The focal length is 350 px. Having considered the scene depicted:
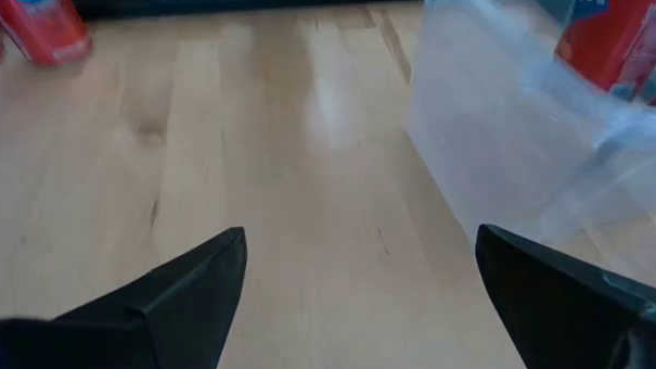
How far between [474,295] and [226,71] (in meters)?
0.32

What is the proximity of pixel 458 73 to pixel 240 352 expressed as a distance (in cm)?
21.9

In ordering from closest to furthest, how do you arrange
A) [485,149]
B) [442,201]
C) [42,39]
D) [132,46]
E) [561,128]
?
[561,128] < [485,149] < [442,201] < [42,39] < [132,46]

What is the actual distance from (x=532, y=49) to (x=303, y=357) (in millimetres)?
200

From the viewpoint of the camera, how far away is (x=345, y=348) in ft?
0.70

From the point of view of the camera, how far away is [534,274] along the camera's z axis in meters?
0.08

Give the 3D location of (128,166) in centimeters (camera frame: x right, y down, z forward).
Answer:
(-16.6, -1.5, 29.2)

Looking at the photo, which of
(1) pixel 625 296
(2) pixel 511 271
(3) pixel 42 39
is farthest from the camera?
(3) pixel 42 39

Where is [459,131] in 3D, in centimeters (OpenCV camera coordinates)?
(9.2, -3.7, 24.6)

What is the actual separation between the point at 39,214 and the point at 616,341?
33.5 cm

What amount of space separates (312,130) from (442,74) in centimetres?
12.8

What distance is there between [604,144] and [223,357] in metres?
0.23

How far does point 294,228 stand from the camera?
263mm

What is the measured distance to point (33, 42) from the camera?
34.2 centimetres

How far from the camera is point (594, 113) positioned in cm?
13.5

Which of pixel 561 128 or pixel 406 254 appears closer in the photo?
pixel 561 128

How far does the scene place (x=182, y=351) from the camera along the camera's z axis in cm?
6.9

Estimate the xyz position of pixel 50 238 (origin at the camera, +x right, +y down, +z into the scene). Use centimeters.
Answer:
(-19.9, 3.9, 25.1)

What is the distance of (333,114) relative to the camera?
0.34 meters

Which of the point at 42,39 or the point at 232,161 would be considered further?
the point at 42,39

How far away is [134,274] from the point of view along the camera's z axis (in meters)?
0.24

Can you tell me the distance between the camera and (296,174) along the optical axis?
293mm

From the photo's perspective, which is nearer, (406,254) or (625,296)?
(625,296)
